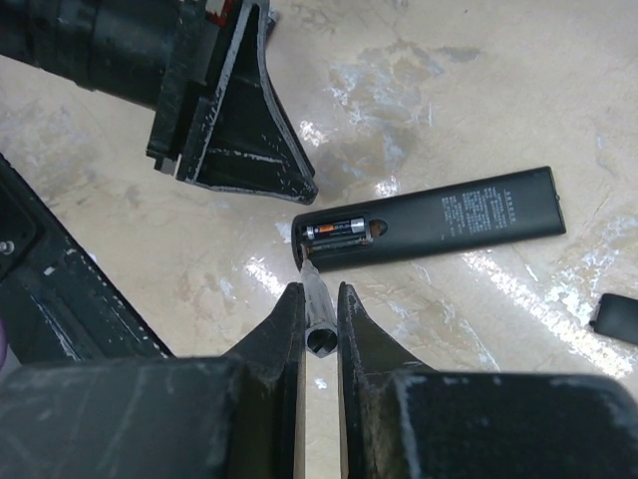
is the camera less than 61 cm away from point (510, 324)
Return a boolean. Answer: true
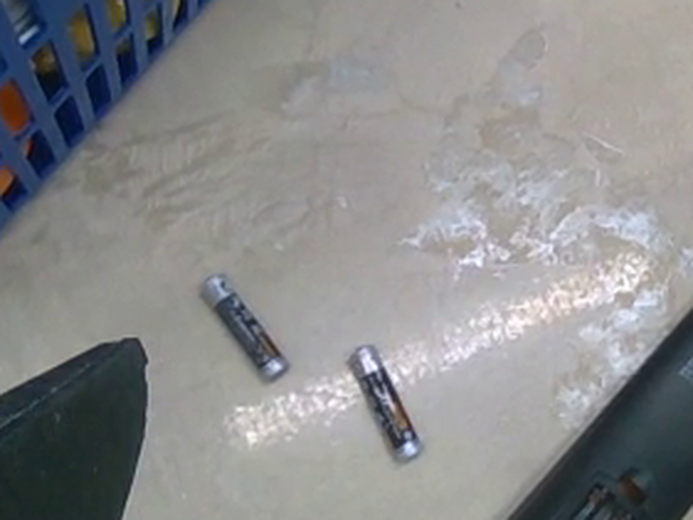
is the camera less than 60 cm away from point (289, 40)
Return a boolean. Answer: true
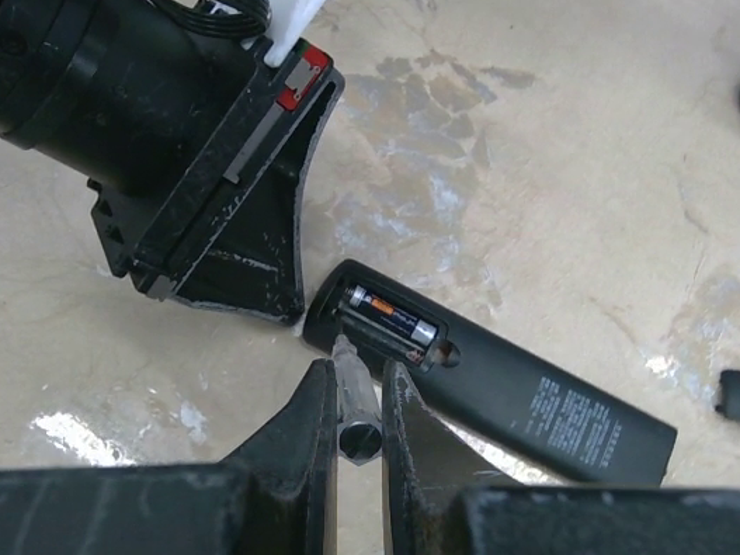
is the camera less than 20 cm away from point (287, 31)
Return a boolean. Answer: true
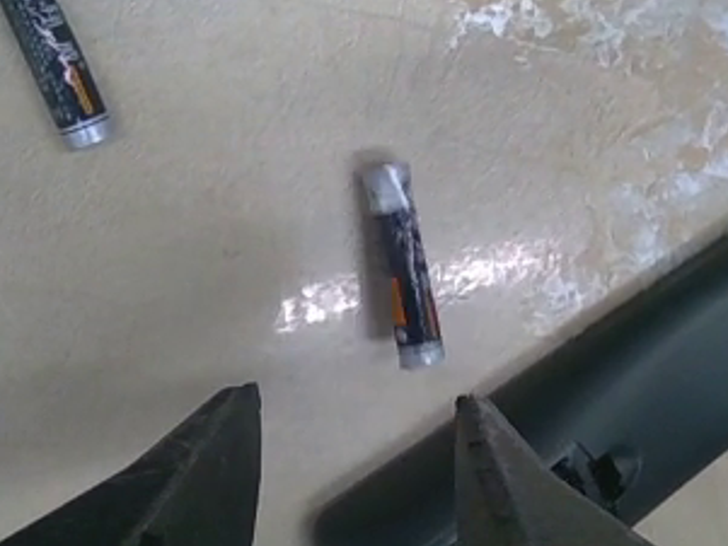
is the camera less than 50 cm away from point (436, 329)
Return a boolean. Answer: true
